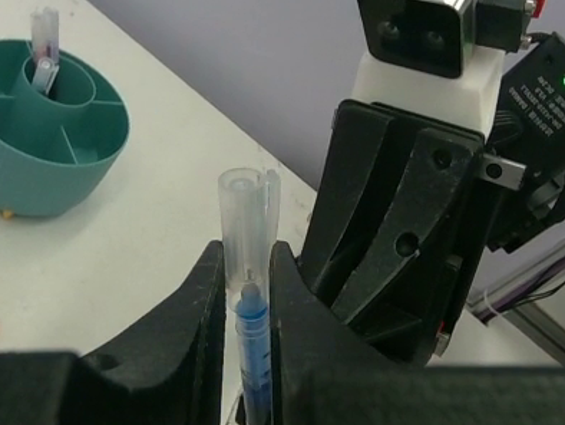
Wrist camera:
Operator: Say the depth of pixel (73, 237). Report lengths in inches. No need to be exact.
Robot: 21 inches
Operator: From where this photo was taken, how far away is pixel (135, 61)? Report lengths in inches. No need to be exact.
Robot: 29 inches
Operator: What distance separates pixel (511, 150) from the camera? Report lengths in inches. No need to be exact.
Robot: 11 inches
Operator: Please tell me the depth of pixel (260, 30) as seen from the camera. Report lengths in inches. No need to be exact.
Robot: 30 inches
Operator: What's nearer the camera in this picture, pixel (303, 23) or pixel (75, 61)?
Robot: pixel (75, 61)
